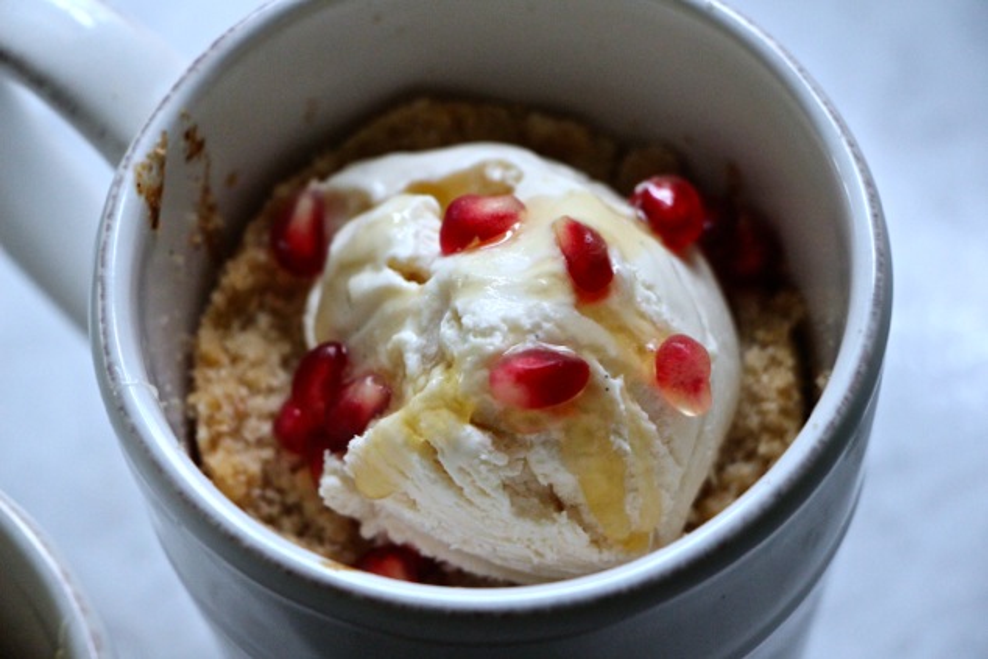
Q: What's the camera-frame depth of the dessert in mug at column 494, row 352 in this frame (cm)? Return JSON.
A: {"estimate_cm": 20.6}
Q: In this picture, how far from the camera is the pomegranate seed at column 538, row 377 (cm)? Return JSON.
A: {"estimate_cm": 20.2}
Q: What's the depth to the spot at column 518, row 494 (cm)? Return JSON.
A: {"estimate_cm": 20.9}
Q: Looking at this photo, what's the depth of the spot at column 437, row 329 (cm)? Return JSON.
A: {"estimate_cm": 21.4}
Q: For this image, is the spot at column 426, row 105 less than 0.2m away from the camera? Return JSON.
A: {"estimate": false}
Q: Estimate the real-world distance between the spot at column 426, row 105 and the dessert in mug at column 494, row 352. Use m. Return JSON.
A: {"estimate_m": 0.054}
